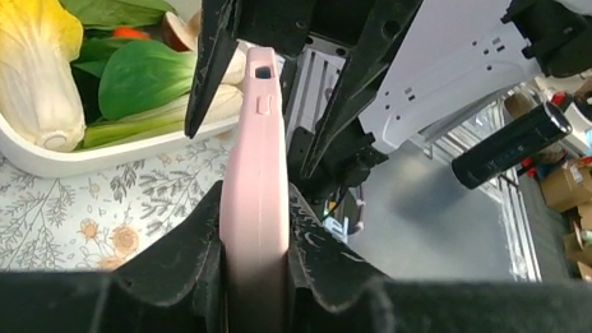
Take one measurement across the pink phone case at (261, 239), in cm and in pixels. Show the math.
True size ≈ 1.3 cm
Edge pixels: (222, 239), (287, 239)
Size in the image = 287 − 222 = 65 px
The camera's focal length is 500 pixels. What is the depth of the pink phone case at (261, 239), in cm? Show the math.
Depth = focal length × true size ÷ size in the image = 500 × 1.3 ÷ 65 = 10.0 cm
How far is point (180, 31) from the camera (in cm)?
67.2
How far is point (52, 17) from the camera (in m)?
0.500
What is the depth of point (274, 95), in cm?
14.8
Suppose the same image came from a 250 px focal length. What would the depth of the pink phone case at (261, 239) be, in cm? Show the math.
Depth = focal length × true size ÷ size in the image = 250 × 1.3 ÷ 65 = 5.0 cm
